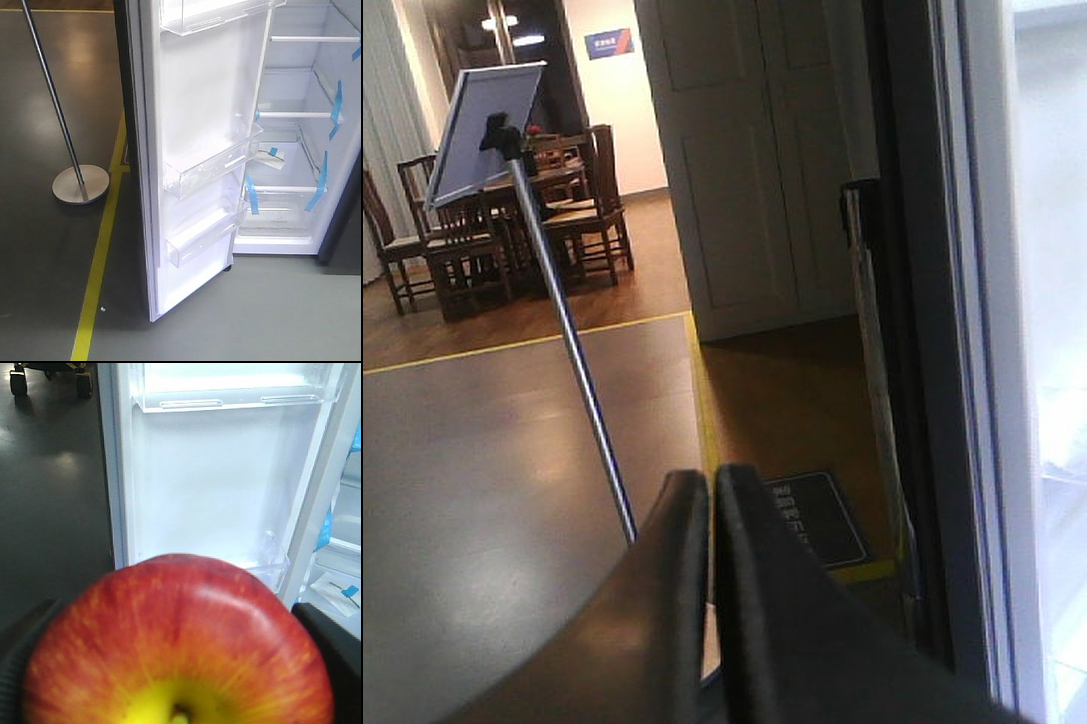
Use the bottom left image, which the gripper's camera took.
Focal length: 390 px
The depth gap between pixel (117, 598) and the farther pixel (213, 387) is 44.1 centimeters.
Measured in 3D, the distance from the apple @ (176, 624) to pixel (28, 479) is 242.3 centimeters.
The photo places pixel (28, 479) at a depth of 229.4 centimeters.
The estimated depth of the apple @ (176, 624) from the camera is 8.3 centimeters.
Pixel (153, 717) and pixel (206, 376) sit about 51.7 centimeters from each other.
